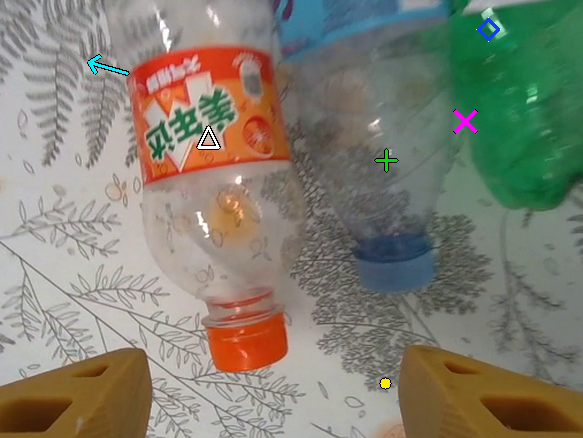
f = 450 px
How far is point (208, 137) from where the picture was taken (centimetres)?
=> ~14.9 cm
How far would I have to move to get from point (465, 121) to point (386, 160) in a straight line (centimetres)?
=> ~4.7 cm
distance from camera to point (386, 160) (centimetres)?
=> ~16.6 cm
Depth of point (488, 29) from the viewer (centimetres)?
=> ~16.2 cm
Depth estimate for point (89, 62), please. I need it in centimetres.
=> ~20.3 cm
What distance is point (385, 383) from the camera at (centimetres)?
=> ~21.1 cm
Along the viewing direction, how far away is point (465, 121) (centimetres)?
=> ~18.8 cm
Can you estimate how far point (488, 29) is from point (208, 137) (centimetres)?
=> ~10.7 cm
